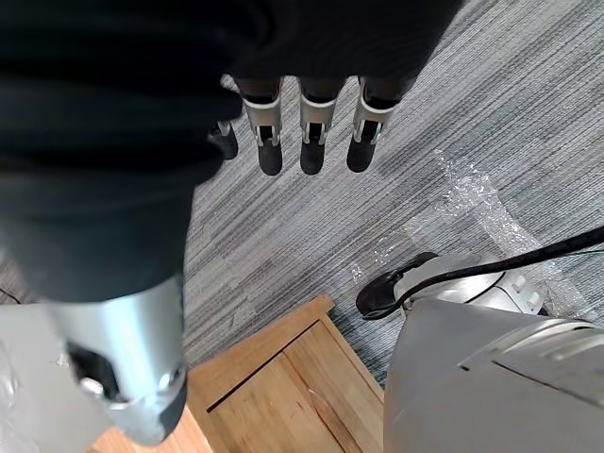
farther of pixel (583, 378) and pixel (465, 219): Pixel (465, 219)
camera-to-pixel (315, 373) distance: 0.412 metres
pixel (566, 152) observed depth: 0.503 metres
